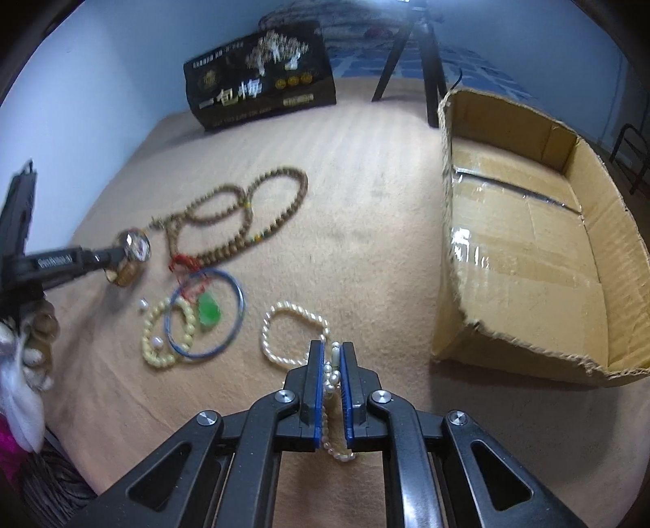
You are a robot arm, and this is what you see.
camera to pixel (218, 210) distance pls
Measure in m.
0.229 meters
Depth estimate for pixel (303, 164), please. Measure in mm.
240 millimeters
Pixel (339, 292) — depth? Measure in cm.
16.1 centimeters
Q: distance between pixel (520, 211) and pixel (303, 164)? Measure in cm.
21.6 centimeters
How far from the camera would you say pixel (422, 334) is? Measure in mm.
139 millimeters
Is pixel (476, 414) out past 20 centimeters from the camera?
no
